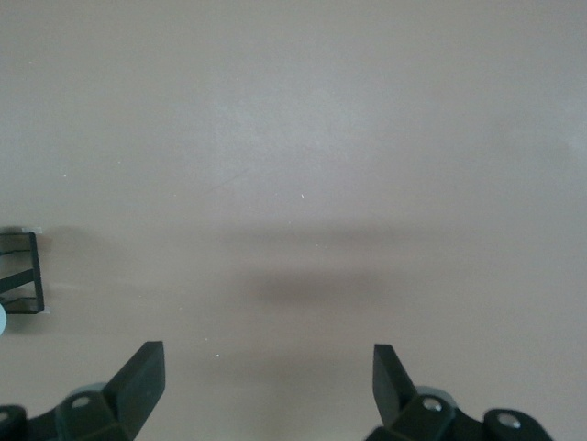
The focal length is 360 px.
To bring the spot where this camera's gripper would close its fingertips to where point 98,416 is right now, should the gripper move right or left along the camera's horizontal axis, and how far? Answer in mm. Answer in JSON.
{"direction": "left", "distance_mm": 47}

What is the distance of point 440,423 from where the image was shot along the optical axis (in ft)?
0.316

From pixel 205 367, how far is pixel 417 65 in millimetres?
583

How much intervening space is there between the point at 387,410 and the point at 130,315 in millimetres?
552

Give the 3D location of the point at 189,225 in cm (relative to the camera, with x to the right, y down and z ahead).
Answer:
(-16.7, 0.6, 55.7)

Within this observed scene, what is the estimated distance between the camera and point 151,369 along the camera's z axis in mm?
137

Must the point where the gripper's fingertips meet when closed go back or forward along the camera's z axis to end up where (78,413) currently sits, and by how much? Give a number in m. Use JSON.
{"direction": "back", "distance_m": 0.062}

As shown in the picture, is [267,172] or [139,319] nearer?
[267,172]

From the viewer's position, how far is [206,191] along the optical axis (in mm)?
549

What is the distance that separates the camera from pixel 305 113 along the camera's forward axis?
53.2cm

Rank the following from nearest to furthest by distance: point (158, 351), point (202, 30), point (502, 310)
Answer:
point (158, 351)
point (202, 30)
point (502, 310)

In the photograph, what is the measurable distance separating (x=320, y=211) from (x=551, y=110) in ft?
1.247

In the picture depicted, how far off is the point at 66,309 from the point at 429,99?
0.665 m

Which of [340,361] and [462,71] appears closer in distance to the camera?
[462,71]

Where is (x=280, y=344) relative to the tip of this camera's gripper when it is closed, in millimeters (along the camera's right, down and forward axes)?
(-15, 142, 421)

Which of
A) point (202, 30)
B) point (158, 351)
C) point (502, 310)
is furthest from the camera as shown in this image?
point (502, 310)

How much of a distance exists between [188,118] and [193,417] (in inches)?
19.59

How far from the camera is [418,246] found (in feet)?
1.841

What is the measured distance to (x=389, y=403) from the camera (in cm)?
12.3

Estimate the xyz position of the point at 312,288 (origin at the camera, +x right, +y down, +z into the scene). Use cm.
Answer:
(2.6, 10.8, 57.1)

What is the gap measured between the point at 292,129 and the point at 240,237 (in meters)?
0.185

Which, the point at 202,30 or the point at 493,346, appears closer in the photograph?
the point at 202,30

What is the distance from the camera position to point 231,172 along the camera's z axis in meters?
0.545

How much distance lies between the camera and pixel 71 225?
55.8 centimetres

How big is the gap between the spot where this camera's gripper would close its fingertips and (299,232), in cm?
39.7

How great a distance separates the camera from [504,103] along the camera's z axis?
1.735 feet

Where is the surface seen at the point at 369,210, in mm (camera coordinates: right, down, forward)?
(114, -17, 553)
